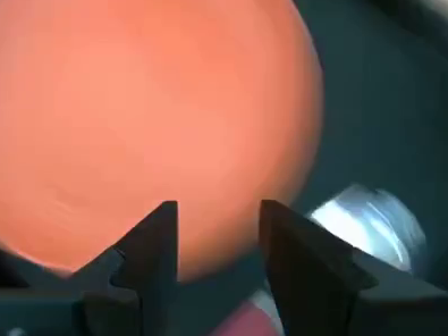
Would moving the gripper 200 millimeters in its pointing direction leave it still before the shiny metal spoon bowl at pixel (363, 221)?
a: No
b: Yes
a
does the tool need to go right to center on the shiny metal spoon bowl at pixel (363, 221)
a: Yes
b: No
a
